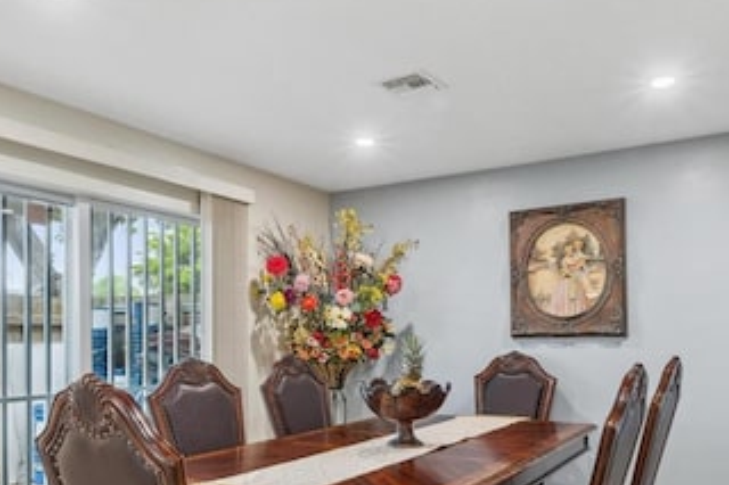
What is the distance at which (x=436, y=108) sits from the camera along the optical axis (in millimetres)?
3367

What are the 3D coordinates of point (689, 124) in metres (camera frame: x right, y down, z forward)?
(1.73, -0.61, 3.57)

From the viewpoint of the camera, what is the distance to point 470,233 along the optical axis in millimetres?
4566

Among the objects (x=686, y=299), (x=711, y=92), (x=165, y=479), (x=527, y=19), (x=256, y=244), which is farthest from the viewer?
(x=256, y=244)

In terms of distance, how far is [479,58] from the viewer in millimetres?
2796

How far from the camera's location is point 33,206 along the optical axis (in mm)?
3282

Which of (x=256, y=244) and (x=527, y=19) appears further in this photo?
(x=256, y=244)

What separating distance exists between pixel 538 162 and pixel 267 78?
6.72 ft

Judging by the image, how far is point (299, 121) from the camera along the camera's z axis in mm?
3571

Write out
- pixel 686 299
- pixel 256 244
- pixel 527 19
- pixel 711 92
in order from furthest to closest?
pixel 256 244 → pixel 686 299 → pixel 711 92 → pixel 527 19

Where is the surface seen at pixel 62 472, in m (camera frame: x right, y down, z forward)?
(-0.69, 0.53, 1.48)

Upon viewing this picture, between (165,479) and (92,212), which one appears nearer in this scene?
(165,479)

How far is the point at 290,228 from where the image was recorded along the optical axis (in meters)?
4.73

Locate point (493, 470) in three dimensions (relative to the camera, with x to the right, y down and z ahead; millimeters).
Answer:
(429, 761, 2107)

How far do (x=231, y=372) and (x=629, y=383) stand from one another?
106 inches

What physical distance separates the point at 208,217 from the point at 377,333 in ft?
4.22

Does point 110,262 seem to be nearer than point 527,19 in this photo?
No

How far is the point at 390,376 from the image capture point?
191 inches

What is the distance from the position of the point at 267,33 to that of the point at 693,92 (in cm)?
196

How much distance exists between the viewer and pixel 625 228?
13.0ft

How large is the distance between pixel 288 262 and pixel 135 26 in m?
2.02

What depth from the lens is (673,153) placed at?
3880 millimetres

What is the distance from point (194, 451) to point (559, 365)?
2.33 metres
